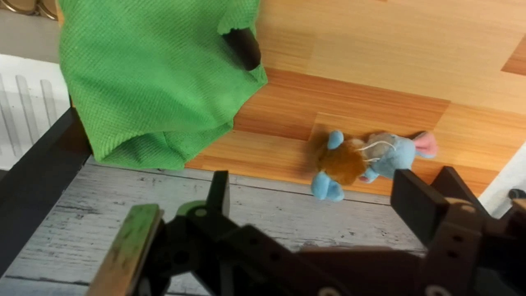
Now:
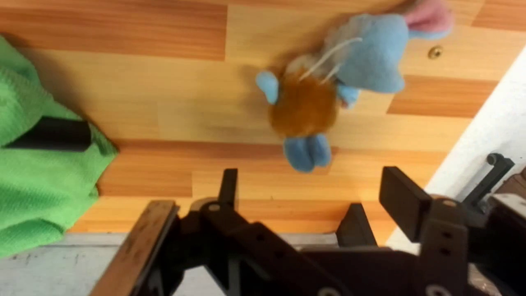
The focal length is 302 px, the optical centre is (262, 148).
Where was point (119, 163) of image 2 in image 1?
[260, 95]
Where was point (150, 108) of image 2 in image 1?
[307, 43]
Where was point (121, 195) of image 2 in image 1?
[246, 131]
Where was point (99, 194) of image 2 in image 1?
[229, 127]
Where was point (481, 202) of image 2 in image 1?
hidden
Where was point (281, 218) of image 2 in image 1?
hidden
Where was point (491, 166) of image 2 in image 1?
[512, 202]
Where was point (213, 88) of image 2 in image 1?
[365, 29]
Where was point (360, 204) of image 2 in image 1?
[449, 167]
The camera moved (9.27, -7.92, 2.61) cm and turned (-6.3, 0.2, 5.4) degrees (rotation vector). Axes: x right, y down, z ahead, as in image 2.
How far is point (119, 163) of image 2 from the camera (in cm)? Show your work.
Match in image 1: (260, 95)
Lens distortion: small
Without the rotation = (260, 95) rotated by (6.3, -0.2, -5.4) degrees = (252, 60)
Parallax in x = 252 - 119 = 133 px
Pixels from centre = 252 - 262 = -10 px
Depth = (focal length * move right - pixels from centre * move ahead) / parallax = (302 * 9.27 - (-10) * 2.61) / 133 = (2799.54 - (-26.1)) / 133 = 2825.64 / 133 = 21.2 cm
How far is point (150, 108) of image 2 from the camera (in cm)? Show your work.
Match in image 1: (307, 43)
Lens distortion: small
Without the rotation = (307, 43) rotated by (6.3, -0.2, -5.4) degrees = (296, 0)
Parallax in x = 296 - 150 = 146 px
Pixels from centre = 296 - 262 = 34 px
Depth = (focal length * move right - pixels from centre * move ahead) / parallax = (302 * 9.27 - 34 * 2.61) / 146 = (2799.54 - 88.74) / 146 = 2710.8 / 146 = 18.6 cm
